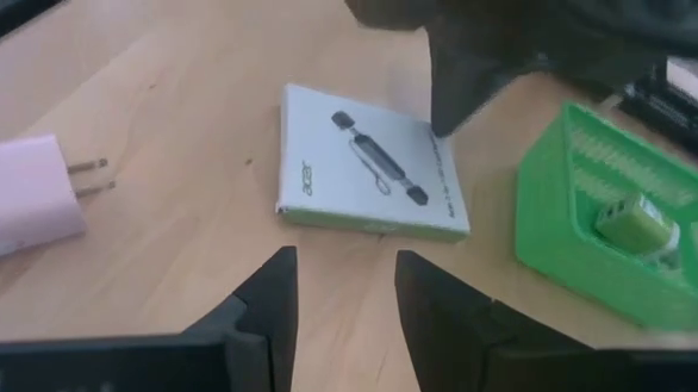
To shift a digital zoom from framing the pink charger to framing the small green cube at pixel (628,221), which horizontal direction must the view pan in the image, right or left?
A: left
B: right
B
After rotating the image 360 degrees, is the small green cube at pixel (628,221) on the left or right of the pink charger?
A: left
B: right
B
